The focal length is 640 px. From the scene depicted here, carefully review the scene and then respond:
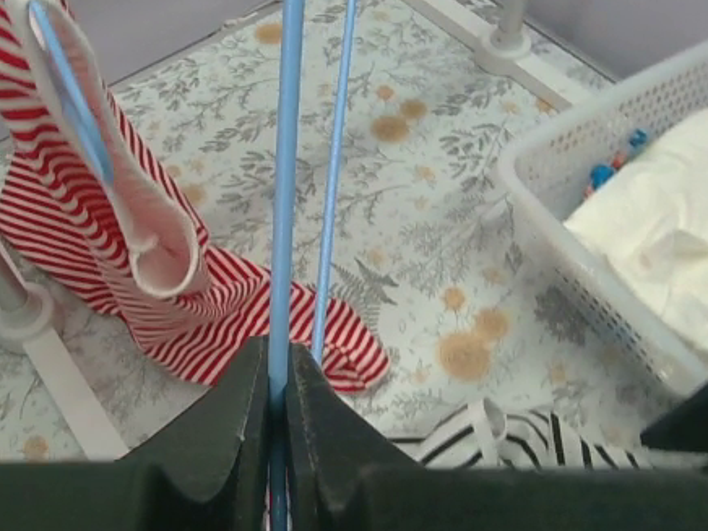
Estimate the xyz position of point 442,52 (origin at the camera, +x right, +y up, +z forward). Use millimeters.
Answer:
(101, 247, 759)

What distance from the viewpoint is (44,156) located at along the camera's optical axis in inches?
10.22

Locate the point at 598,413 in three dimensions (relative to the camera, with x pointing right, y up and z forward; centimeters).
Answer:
(19.7, -12.0, 53.7)

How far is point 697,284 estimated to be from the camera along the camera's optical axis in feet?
1.77

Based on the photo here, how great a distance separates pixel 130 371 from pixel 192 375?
68 millimetres

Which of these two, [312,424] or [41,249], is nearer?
[312,424]

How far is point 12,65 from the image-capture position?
22.2cm

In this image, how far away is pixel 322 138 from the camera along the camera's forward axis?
26.61 inches

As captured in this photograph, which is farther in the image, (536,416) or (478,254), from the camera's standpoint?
(478,254)

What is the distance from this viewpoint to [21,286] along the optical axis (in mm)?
489

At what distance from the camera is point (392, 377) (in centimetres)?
53.8

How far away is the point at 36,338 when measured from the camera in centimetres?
50.6

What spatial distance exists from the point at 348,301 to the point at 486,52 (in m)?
0.35

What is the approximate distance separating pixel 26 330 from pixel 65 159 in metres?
0.29

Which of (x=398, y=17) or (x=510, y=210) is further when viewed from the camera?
(x=398, y=17)

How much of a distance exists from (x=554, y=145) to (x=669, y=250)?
12.7 cm

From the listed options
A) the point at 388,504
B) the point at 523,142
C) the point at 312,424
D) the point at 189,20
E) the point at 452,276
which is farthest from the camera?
the point at 189,20

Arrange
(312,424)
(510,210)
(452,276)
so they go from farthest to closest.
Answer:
(510,210) > (452,276) > (312,424)

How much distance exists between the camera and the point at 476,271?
1.972ft

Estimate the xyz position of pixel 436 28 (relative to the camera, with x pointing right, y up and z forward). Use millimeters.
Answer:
(97, 284, 782)

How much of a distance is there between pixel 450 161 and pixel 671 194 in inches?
7.96

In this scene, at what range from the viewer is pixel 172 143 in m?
0.66

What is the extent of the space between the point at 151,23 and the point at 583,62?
1.692ft
